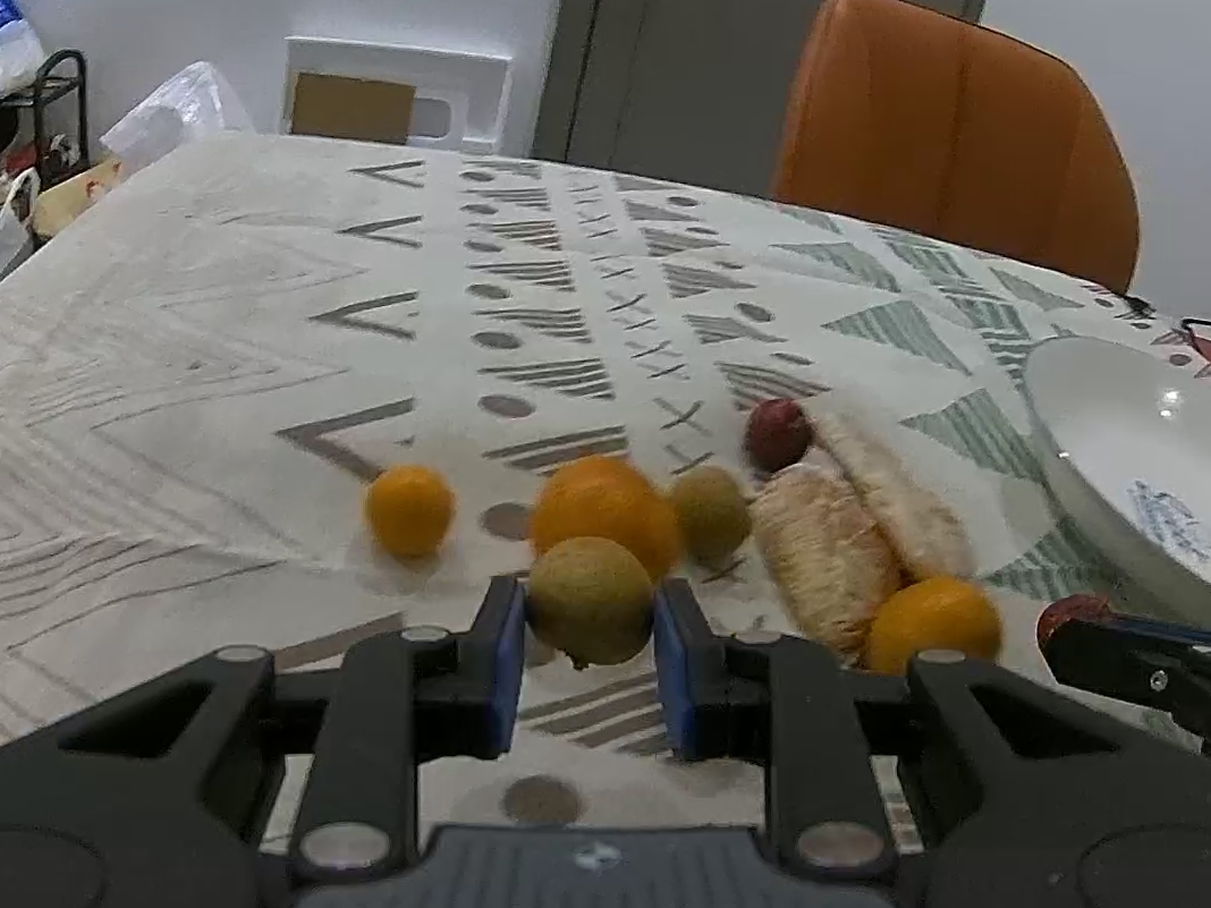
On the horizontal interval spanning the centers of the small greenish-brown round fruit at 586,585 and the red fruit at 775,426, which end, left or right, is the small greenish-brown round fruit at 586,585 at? left
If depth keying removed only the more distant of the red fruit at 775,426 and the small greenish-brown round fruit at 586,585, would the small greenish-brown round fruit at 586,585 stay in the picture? yes
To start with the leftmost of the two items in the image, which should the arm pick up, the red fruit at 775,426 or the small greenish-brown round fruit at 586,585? the small greenish-brown round fruit
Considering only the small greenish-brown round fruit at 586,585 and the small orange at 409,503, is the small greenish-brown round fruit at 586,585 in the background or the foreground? the foreground
